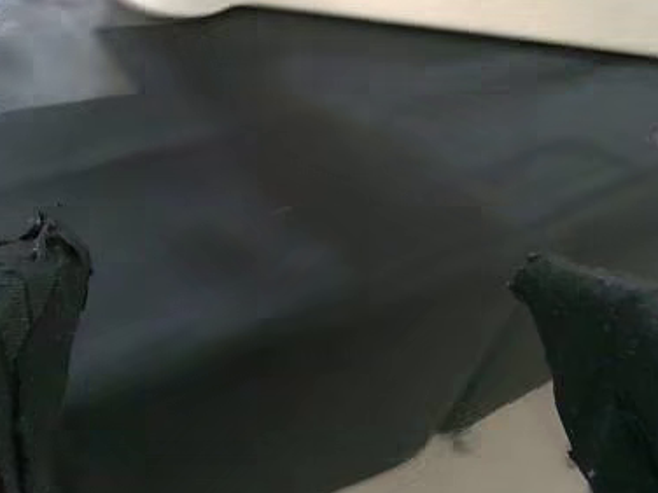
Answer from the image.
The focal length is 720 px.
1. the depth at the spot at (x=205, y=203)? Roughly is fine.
22 centimeters
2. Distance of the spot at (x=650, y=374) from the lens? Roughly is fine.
8 centimeters
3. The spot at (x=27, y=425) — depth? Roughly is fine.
8 centimeters
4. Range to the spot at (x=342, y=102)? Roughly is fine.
28 centimeters
